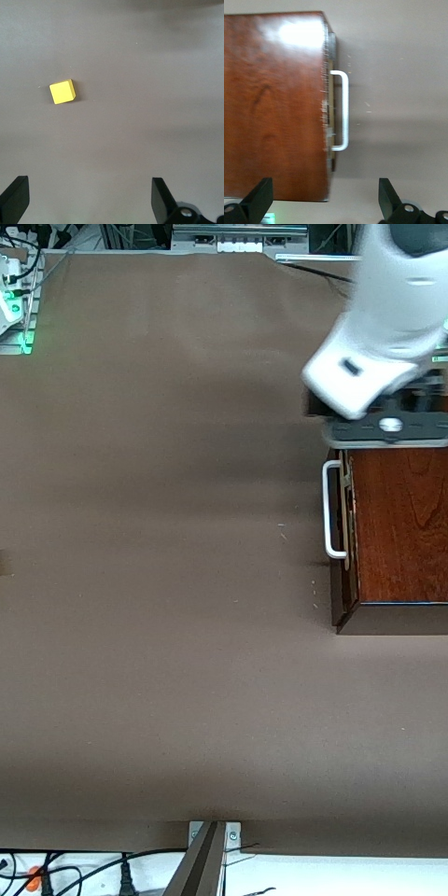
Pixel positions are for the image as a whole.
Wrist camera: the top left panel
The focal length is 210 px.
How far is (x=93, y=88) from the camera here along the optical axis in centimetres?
56.0

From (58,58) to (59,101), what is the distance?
0.12 meters

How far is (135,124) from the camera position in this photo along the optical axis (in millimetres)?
588

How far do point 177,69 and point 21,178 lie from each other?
0.49 metres

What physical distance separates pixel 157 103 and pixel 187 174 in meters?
0.24

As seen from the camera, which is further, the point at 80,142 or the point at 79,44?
the point at 80,142

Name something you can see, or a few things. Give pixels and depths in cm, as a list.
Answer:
- block (63, 91): 51.0 cm

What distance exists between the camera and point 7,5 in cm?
50.3

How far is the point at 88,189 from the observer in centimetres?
64.3

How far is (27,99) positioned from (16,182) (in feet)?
1.54

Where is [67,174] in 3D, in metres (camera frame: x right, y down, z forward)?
(-0.134, 0.188, 0.629)

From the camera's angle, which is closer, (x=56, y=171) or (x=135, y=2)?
(x=135, y=2)

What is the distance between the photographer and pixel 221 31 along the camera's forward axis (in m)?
0.53

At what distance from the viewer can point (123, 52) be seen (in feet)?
1.76

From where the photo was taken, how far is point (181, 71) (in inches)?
21.65

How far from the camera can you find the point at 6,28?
51.8 cm

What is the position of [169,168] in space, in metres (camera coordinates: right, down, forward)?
(0.170, 0.165, 0.624)

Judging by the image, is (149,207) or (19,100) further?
(149,207)
